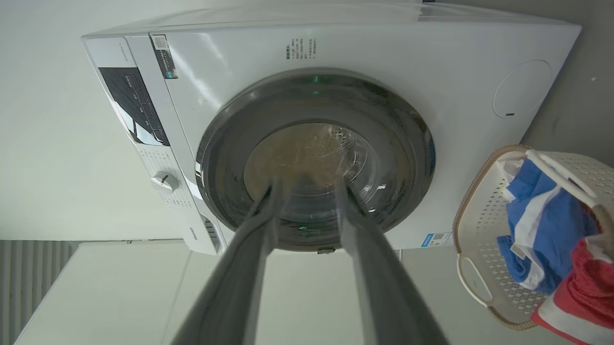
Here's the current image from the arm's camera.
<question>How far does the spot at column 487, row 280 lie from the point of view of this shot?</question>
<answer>19.2 inches</answer>
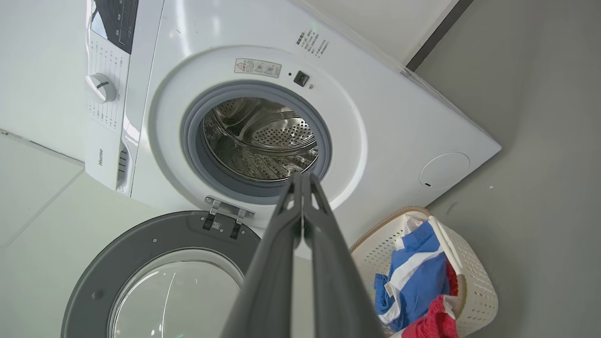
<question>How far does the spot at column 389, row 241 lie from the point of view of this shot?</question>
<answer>23.4 inches</answer>
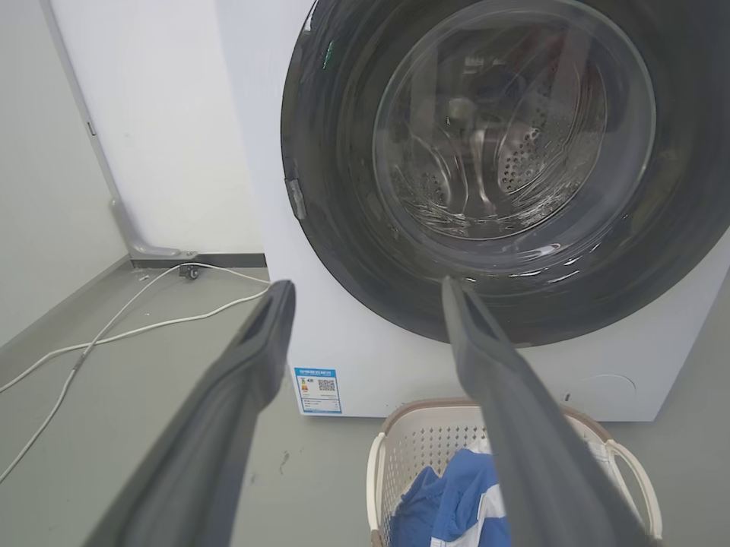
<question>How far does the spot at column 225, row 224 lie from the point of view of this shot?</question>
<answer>46.1 inches</answer>
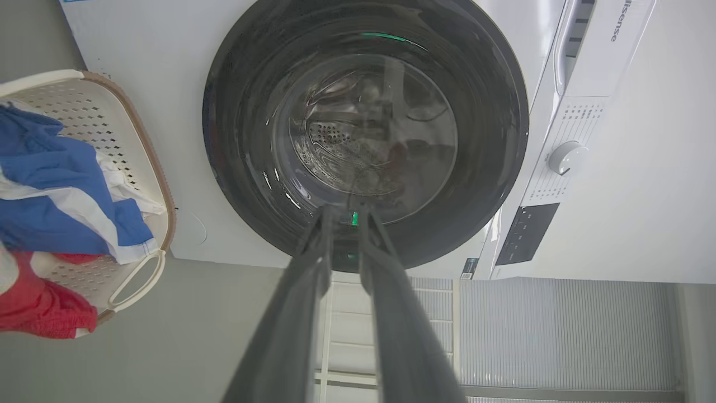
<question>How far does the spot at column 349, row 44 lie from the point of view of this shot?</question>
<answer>14.6 inches</answer>
